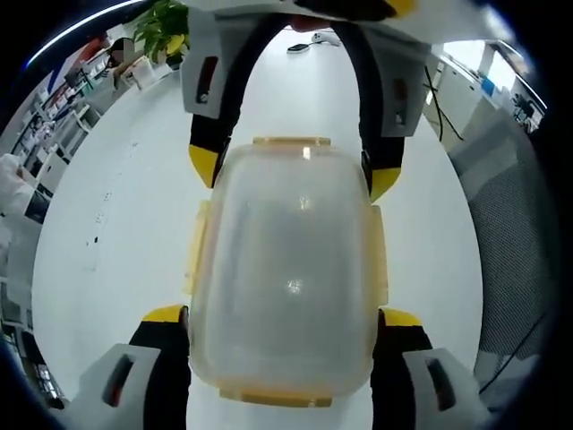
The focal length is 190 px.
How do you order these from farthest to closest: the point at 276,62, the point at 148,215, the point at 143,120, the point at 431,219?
the point at 276,62
the point at 143,120
the point at 148,215
the point at 431,219

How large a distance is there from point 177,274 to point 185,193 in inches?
4.01

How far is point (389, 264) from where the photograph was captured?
0.166m

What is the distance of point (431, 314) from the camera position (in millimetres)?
138

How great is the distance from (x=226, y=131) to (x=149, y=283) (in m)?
0.189

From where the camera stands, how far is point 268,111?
0.274 m

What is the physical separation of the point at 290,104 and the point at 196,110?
0.259m

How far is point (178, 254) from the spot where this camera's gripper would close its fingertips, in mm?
127

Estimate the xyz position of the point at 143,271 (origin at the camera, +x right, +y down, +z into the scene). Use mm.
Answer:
(-166, 60, 175)

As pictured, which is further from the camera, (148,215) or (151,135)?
(151,135)

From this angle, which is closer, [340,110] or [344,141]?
[344,141]

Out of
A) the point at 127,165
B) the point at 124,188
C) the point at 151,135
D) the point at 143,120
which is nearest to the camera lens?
the point at 124,188

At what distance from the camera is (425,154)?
0.747 feet

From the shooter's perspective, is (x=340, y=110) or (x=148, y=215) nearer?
(x=148, y=215)

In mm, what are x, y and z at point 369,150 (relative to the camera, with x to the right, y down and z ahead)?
(46, -38, 89)

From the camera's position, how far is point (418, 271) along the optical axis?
15.9 cm

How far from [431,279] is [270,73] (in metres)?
0.507

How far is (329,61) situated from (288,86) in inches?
9.58

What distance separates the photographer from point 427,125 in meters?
0.262

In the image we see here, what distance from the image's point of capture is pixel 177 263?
178 mm

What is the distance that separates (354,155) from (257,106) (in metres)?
0.189

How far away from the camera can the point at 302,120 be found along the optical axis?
0.259 metres

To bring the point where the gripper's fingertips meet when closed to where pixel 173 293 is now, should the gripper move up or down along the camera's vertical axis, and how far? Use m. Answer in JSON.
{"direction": "down", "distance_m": 0.025}

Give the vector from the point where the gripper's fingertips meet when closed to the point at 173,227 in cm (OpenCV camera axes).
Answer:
(-12.7, -4.3, 7.2)

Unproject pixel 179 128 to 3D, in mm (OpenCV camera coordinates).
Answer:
(-191, -171, 280)

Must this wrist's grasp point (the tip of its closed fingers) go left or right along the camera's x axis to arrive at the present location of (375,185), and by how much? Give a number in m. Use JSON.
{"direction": "right", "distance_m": 0.060}

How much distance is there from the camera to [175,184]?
0.729 ft
